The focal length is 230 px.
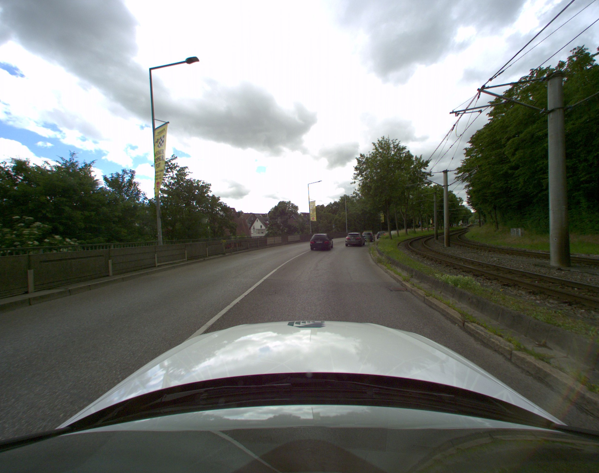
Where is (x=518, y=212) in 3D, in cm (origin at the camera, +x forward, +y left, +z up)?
(2596, -2560, 276)

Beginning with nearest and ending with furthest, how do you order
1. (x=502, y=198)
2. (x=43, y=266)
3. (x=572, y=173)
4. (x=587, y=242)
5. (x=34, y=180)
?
(x=43, y=266)
(x=34, y=180)
(x=587, y=242)
(x=572, y=173)
(x=502, y=198)

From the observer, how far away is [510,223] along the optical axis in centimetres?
2840

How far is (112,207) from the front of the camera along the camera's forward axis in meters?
14.3

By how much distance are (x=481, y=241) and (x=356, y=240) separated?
46.9ft

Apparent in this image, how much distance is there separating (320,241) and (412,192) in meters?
38.7

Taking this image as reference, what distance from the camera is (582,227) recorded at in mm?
17347

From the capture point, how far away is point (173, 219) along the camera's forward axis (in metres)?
21.1

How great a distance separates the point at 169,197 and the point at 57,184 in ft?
26.6

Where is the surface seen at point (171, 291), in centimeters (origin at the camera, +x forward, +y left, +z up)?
(634, 354, -150)

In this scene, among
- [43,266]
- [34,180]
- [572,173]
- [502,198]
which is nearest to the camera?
[43,266]

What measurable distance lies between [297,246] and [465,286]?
838 inches

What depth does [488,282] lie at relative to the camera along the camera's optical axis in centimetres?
587

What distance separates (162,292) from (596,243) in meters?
23.1

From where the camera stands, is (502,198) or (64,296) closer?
(64,296)

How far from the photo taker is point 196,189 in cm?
2091

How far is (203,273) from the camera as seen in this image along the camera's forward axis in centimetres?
903

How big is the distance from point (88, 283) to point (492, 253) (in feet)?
59.8

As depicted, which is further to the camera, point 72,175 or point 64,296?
point 72,175

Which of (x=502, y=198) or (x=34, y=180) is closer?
(x=34, y=180)

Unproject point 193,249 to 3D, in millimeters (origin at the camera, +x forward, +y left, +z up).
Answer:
(12575, 5819, -703)

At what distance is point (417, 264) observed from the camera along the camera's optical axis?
8.38m

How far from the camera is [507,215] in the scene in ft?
97.7
